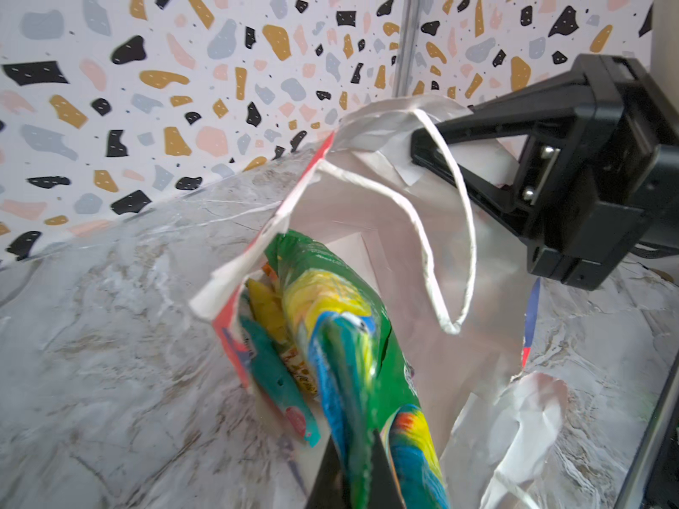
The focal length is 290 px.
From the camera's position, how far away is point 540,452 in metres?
0.160

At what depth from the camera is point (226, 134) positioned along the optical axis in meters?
0.580

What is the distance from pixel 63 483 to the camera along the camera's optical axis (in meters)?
0.289

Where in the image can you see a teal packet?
[274,374]

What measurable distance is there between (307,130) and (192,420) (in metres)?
0.580

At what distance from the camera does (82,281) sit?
439 mm

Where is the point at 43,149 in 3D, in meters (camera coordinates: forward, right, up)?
(0.435, -0.409, 0.137)

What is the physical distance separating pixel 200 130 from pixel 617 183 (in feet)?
1.960

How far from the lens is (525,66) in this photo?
55.1 centimetres

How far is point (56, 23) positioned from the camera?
38.2cm

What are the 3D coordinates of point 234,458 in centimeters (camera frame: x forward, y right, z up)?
(30.1, -11.0, -20.1)

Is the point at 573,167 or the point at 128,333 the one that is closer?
the point at 573,167

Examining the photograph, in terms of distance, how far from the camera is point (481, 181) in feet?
0.515

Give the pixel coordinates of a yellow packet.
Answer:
[267,309]

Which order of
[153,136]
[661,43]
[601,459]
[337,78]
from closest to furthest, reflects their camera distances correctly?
[661,43] → [601,459] → [153,136] → [337,78]

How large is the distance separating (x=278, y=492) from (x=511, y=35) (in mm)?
783

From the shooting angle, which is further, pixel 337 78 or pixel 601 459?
pixel 337 78

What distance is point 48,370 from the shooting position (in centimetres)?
35.9

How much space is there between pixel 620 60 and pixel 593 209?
0.091 meters
